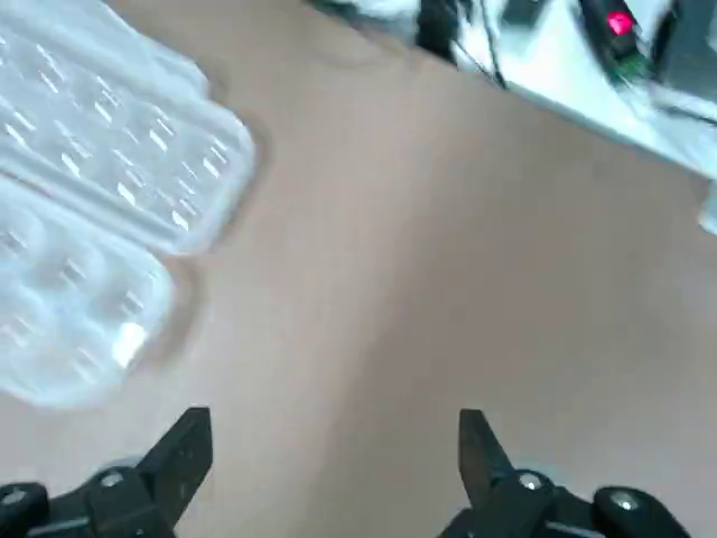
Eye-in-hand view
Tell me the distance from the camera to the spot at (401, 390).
0.324 m.
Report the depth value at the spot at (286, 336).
0.322 m.
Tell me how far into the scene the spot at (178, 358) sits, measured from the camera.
0.318 m.
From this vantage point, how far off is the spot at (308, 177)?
0.333 m.
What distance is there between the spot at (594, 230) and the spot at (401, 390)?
0.196 m.
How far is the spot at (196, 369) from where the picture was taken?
0.317 m.
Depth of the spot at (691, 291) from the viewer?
0.339 m.
